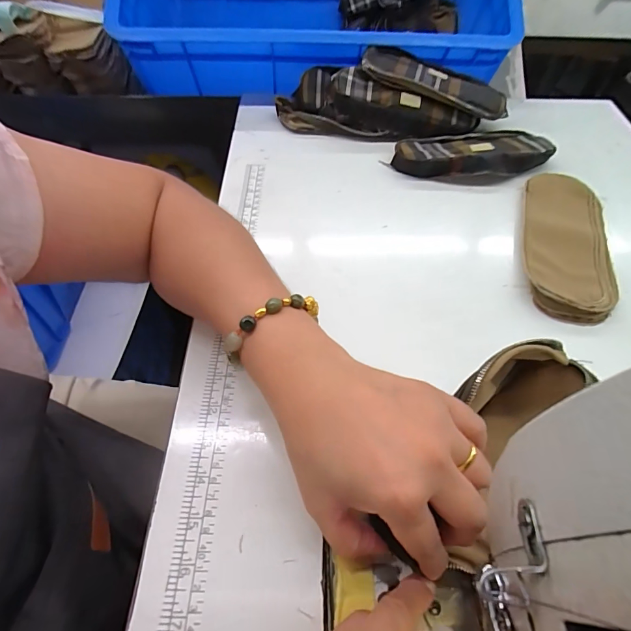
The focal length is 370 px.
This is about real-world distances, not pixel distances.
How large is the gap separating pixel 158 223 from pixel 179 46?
1.103 ft

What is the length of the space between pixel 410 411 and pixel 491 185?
346mm

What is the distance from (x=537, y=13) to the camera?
741mm

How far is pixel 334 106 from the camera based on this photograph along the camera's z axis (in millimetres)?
475

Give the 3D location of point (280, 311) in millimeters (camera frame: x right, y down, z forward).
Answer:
(-22, -2, 236)

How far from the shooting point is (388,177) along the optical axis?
445 mm

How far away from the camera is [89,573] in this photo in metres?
0.306

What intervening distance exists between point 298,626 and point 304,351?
15.6 cm

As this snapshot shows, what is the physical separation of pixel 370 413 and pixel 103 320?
27.40 inches

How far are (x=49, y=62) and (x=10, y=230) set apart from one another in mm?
436

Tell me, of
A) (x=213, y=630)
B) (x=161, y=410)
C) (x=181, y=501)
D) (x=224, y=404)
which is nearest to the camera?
(x=213, y=630)

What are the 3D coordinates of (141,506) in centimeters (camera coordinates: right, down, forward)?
(-16.4, 18.2, 34.4)

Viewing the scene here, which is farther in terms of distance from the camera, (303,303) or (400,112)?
(400,112)

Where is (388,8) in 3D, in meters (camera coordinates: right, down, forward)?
(0.115, -0.481, 0.614)

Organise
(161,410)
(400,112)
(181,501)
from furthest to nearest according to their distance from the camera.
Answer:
(400,112)
(161,410)
(181,501)

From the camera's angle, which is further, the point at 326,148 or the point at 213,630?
the point at 326,148

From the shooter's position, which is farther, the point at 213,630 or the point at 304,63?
the point at 304,63

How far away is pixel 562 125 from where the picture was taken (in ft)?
1.735

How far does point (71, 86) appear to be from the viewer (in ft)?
1.742

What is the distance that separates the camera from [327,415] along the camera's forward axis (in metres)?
0.198

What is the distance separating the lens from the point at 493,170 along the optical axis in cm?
43.1

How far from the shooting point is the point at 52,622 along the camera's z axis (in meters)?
0.279

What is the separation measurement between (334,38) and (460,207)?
0.265 meters
